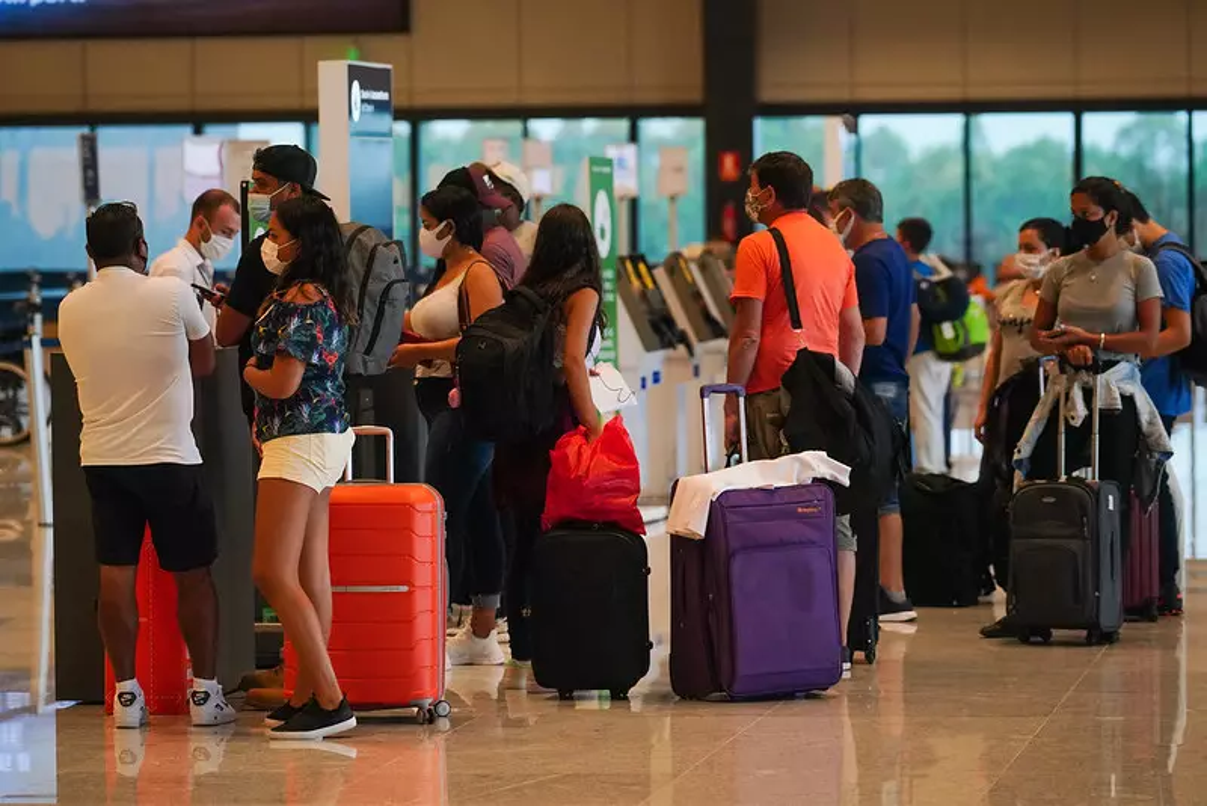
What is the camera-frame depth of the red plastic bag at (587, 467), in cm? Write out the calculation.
Edge pixels: (619, 414), (620, 528)
True span across the view: about 30.7 cm
Span in the image = sqrt((620 - 619)^2 + (528 - 414)^2) = 114 px
Focal length: about 3900 px
Distance from the camera = focal length * true span / span in the image = 3900 * 30.7 / 114 = 1050.3 cm
